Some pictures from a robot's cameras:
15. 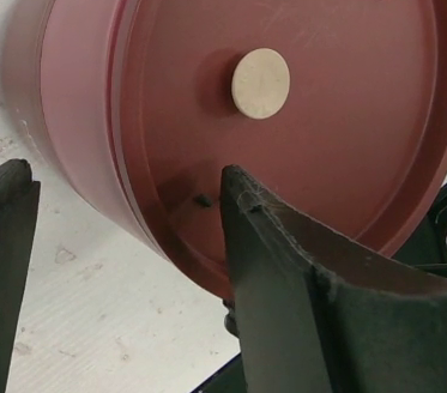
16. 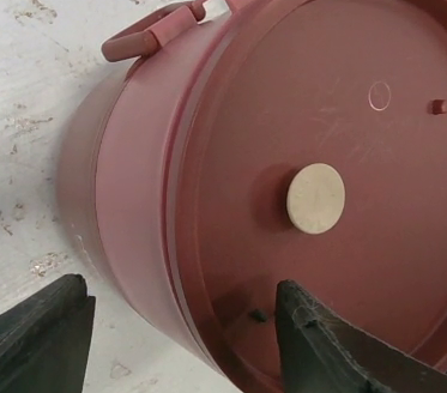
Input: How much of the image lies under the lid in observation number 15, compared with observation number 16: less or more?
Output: More.
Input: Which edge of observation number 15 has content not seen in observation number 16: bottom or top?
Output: Bottom.
